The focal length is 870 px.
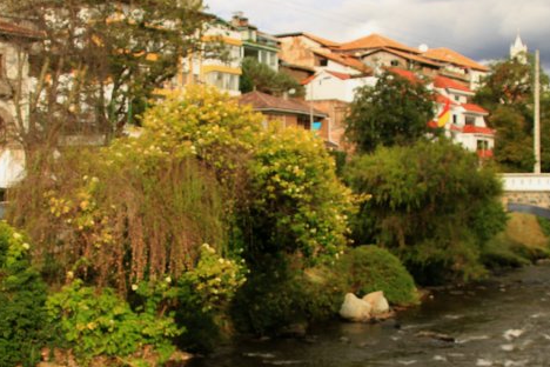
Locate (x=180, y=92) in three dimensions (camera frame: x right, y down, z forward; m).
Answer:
(-2.89, -2.76, 26.90)

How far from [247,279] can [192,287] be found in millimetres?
6138

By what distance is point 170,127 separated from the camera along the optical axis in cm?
2583

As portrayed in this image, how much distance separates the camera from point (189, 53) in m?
42.7

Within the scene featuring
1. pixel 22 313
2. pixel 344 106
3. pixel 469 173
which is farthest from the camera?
pixel 344 106

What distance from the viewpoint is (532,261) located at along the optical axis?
5672 centimetres

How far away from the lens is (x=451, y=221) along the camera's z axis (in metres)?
42.4

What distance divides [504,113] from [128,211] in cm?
5405

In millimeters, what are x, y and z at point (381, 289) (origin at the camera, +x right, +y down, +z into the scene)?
(4540, 4551, 37157)

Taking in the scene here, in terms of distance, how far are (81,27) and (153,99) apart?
5.23 meters

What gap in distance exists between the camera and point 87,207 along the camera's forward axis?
913 inches

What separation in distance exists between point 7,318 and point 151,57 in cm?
2295

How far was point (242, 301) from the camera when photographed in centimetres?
3030

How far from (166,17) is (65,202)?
20552 mm

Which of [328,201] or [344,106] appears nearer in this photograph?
[328,201]

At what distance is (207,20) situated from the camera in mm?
45495

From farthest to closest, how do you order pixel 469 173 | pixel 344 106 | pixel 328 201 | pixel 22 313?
pixel 344 106 → pixel 469 173 → pixel 328 201 → pixel 22 313

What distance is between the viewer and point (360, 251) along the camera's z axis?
38.3m

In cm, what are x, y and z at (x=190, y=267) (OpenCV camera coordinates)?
(-230, 230, 2369)

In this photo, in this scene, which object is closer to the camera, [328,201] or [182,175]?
[182,175]

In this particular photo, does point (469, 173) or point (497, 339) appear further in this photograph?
point (469, 173)

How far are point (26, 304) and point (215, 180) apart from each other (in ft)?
21.6

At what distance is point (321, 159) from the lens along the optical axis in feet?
96.4
